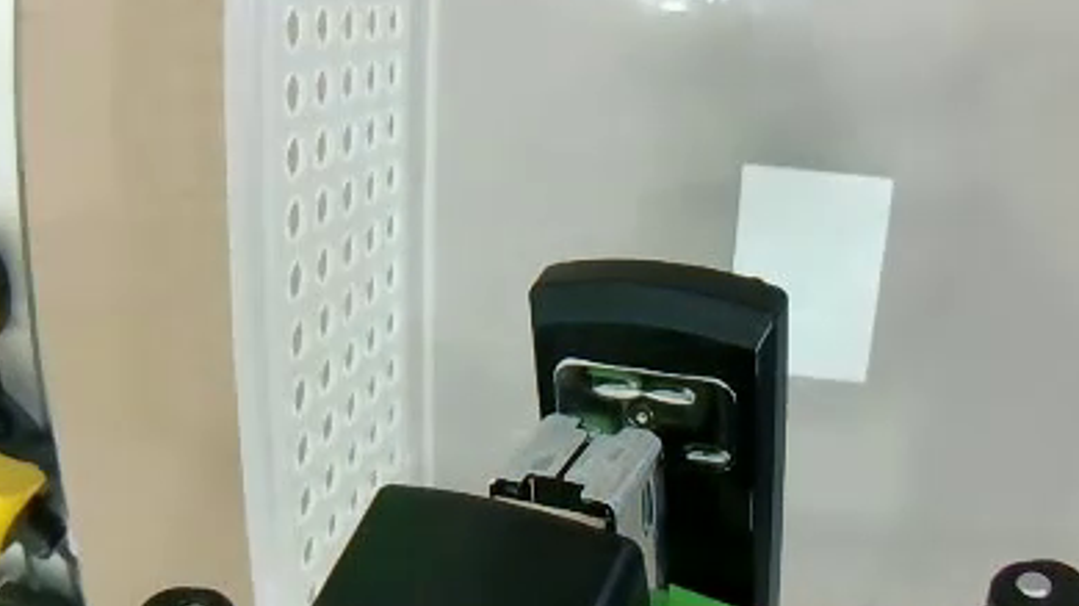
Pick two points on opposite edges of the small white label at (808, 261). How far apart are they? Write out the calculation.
Physical size ≈ 5.0 cm
Endpoints: (798, 378), (817, 172)
Size in pixels = √((817 − 798)² + (378 − 172)²) = 207 px
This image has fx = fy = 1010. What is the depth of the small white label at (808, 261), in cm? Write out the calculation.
Depth = focal length × physical size ÷ size in pixels = 1010 × 5.0 ÷ 207 = 24.4 cm
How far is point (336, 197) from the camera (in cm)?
20.2
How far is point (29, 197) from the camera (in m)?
0.263
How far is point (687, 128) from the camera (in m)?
0.230
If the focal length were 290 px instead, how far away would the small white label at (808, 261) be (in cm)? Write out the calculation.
Depth = focal length × physical size ÷ size in pixels = 290 × 5.0 ÷ 207 = 7.0 cm
